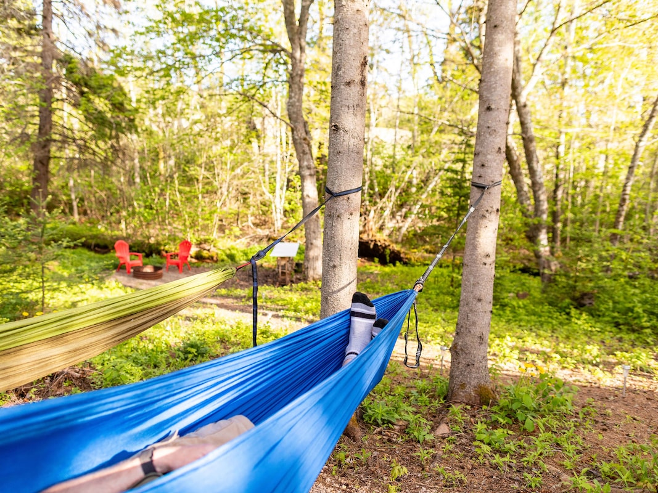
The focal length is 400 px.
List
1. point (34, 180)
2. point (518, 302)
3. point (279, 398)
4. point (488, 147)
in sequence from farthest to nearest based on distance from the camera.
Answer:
point (34, 180), point (518, 302), point (488, 147), point (279, 398)

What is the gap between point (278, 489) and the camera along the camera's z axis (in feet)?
3.57

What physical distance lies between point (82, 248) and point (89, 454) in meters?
8.78

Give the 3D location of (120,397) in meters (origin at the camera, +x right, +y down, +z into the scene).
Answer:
(-0.54, 0.39, 1.02)

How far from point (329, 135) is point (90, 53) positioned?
6.41 meters

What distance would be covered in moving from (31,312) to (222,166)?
6153mm

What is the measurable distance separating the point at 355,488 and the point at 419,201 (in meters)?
7.95

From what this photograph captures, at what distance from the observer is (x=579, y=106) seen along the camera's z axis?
7.98m

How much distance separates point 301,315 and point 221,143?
6074 millimetres

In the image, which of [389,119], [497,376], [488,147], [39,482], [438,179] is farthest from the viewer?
[389,119]

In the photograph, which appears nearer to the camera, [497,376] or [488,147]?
[488,147]

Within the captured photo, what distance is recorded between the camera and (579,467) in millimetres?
1843

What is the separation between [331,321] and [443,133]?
28.2 ft

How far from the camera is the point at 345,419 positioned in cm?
141

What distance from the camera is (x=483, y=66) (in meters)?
2.37

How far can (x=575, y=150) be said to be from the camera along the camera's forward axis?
6766 millimetres

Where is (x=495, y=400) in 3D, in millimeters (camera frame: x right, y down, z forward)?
(994, 924, 2405)

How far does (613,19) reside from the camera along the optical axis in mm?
5109

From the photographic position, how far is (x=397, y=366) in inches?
122

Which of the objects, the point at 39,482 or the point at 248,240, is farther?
the point at 248,240

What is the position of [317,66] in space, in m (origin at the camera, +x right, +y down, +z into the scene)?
(-0.22, -3.41, 7.51)

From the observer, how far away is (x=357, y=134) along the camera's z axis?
2016 mm

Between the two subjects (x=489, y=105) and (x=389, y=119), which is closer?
(x=489, y=105)
